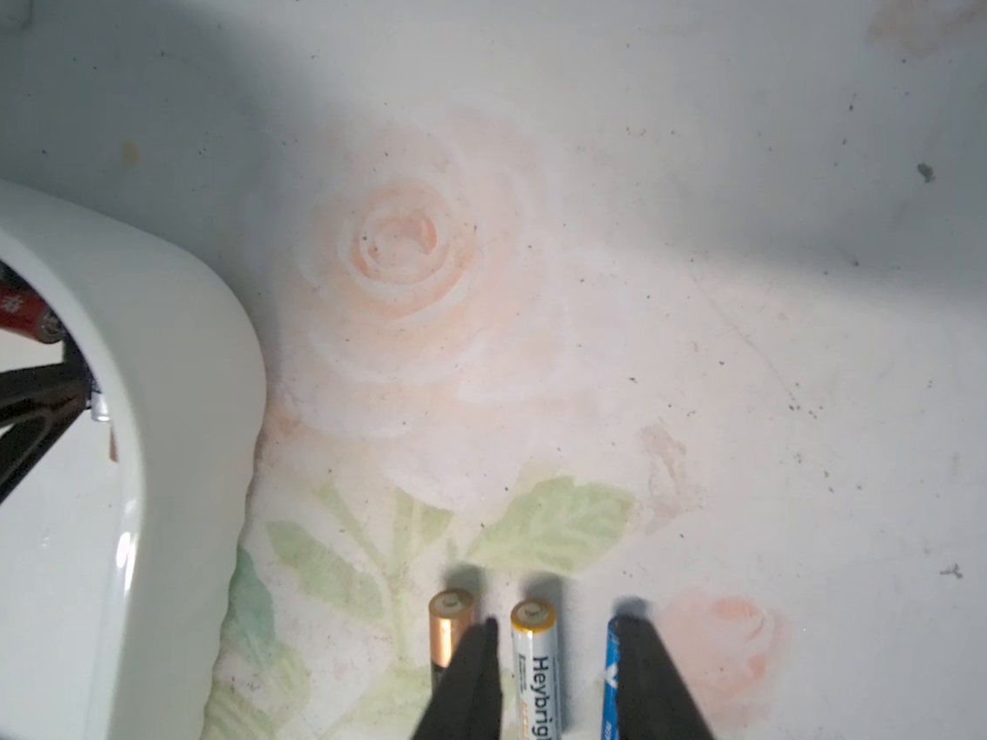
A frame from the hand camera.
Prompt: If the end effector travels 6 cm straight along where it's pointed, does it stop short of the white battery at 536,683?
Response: Nope.

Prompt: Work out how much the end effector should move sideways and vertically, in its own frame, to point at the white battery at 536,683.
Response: Left by 0.2 cm, then down by 8.6 cm.

